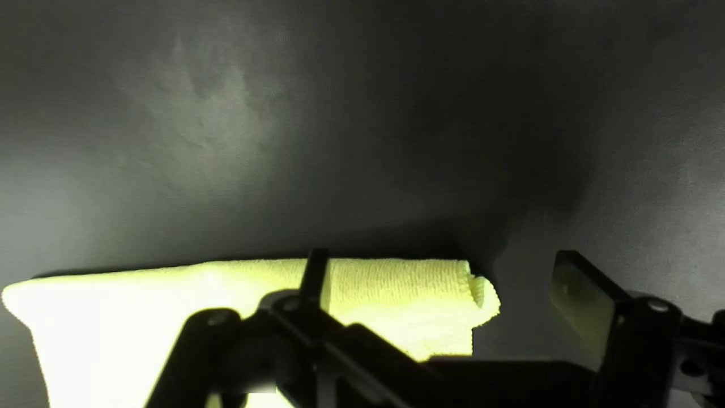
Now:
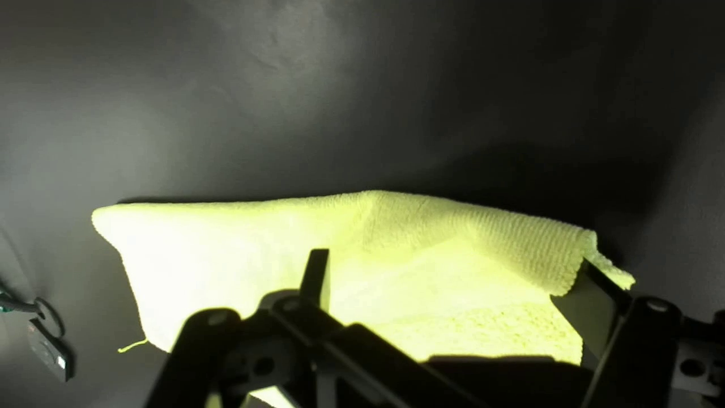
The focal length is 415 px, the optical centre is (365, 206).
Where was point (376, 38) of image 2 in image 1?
[288, 123]
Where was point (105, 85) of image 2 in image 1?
[30, 162]
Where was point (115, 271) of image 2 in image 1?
[23, 351]
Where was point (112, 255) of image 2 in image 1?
[21, 333]
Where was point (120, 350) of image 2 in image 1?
out of view
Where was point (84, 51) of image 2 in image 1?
[10, 130]
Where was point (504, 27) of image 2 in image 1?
[385, 117]
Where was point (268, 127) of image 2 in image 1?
[194, 198]
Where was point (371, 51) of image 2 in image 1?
[284, 133]
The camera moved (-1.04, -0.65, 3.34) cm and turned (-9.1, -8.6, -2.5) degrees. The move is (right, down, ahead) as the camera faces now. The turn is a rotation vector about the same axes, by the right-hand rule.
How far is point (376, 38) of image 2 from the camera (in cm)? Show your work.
In image 1: (288, 123)
Lens distortion: small
Corrected for the turn = (288, 123) rotated by (9.1, 8.6, 2.5) degrees = (354, 51)
Disparity in x = 354 − 376 = -22 px
Pixels from centre = 354 − 365 = -11 px
Depth = (focal length × move right − pixels from centre × move ahead) / disparity = (415 × (-1.04) − (-11) × 3.34) / (-22) = (-431.6 − (-36.74)) / (-22) = -394.86 / (-22) = 17.9 cm
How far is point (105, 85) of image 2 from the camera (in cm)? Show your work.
In image 1: (30, 162)
Lens distortion: small
Corrected for the turn = (30, 162) rotated by (9.1, 8.6, 2.5) degrees = (118, 89)
Disparity in x = 118 − 105 = 13 px
Pixels from centre = 118 − 365 = -247 px
Depth = (focal length × move right − pixels from centre × move ahead) / disparity = (415 × (-1.04) − (-247) × 3.34) / 13 = (-431.6 − (-824.98)) / 13 = 393.38 / 13 = 30.3 cm
